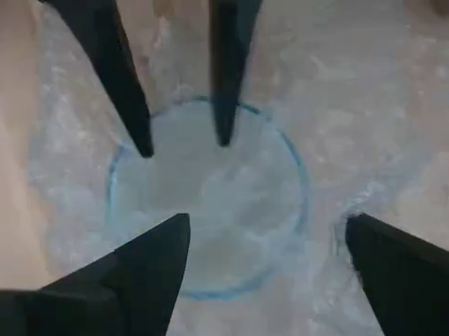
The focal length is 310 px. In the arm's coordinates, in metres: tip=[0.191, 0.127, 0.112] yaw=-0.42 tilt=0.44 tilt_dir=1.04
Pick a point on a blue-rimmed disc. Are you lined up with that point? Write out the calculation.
Blue-rimmed disc: at (235, 184)
Spot straight below the gripper: (245, 208)
Offset right in the picture ≈ -0.006 m
Offset up in the picture ≈ 0.017 m
Picture right, in the arm's axes = (cos(yaw), sin(yaw)) = (cos(-0.42), sin(-0.42)) = (0.913, -0.408)
Picture up, in the arm's axes = (-sin(yaw), cos(yaw)) = (0.408, 0.913)
Move = offset right × picture right + offset up × picture up = -0.006 × (0.913, -0.408) + 0.017 × (0.408, 0.913) = (0.001, 0.018) m
New position = tip + move = (0.191, 0.127) + (0.001, 0.018) = (0.192, 0.145) m
Distance to move = √(0.001² + 0.018²) = 0.018 m
Lined up (within 0.02 m)? 0.018 < 0.02, so yes
